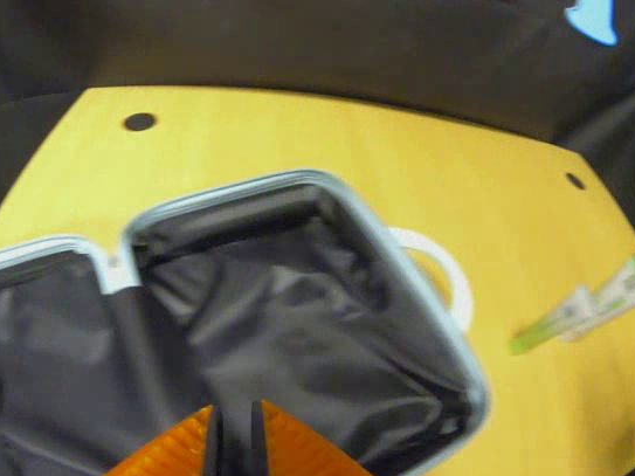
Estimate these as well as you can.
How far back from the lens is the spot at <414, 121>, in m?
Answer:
0.669
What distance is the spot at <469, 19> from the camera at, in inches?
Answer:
19.5
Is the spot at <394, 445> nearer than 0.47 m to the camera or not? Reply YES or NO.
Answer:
YES
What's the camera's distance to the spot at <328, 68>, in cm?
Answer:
58.0
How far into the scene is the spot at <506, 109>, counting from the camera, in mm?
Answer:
656
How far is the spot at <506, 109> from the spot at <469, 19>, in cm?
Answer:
23.3
